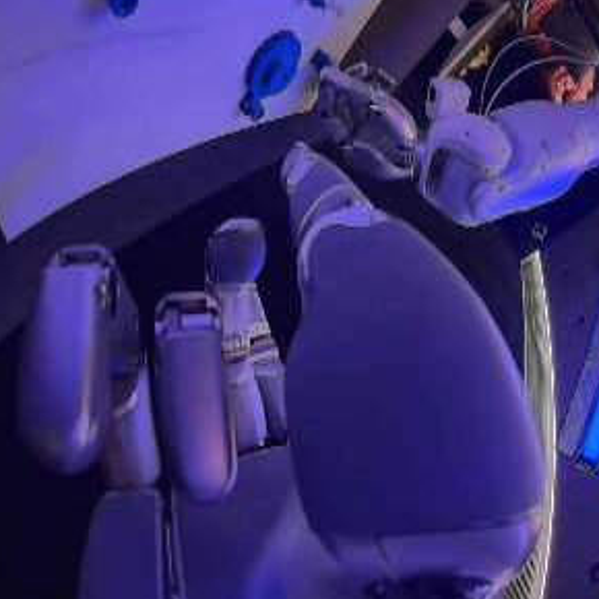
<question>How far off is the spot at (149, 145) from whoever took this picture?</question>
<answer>198 millimeters</answer>
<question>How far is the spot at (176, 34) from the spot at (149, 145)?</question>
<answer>87 millimeters</answer>
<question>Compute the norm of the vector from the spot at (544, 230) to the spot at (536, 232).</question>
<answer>85 millimeters</answer>
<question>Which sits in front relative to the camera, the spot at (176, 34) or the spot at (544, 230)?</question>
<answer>the spot at (176, 34)</answer>
